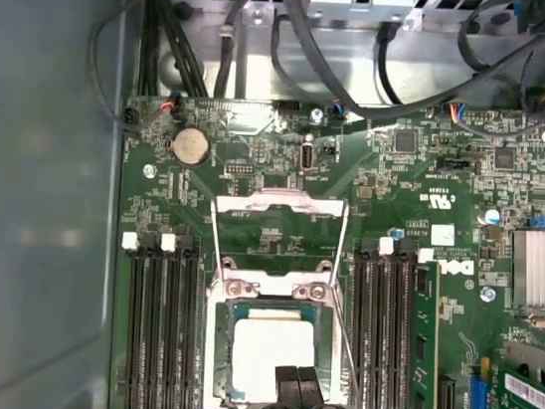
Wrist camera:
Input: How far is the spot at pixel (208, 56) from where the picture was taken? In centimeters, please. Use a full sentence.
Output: Relative to the camera, the spot at pixel (208, 56) sits at a depth of 25.2 centimeters.
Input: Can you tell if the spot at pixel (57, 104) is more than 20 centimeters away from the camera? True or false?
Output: false
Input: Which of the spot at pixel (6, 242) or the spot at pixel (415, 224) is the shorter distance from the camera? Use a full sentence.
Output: Of the spot at pixel (6, 242) and the spot at pixel (415, 224), nearest the camera position is the spot at pixel (6, 242).
